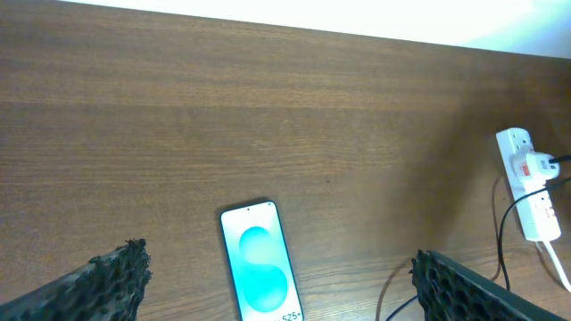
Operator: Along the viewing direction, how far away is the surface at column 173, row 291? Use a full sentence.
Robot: Relative to the camera, the surface at column 173, row 291 sits at a depth of 13.1 inches.
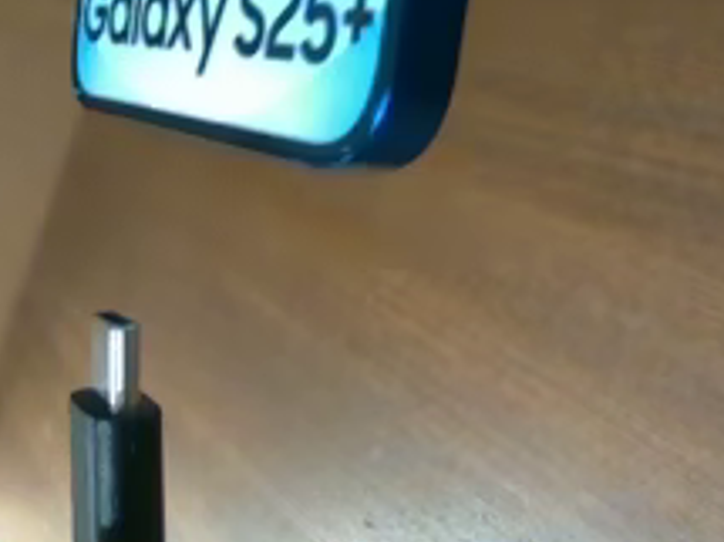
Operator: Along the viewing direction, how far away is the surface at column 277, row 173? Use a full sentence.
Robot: Relative to the camera, the surface at column 277, row 173 sits at a depth of 23.2 inches.
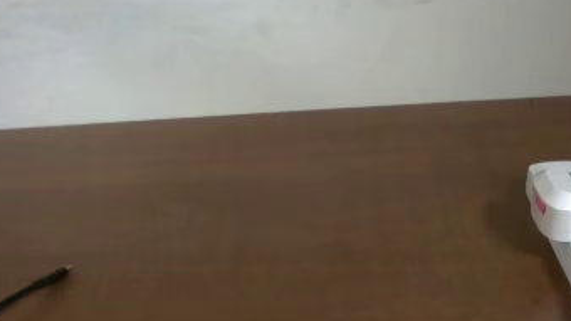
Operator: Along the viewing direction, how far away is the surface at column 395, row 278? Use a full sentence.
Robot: Relative to the camera, the surface at column 395, row 278 sits at a depth of 14.4 inches.
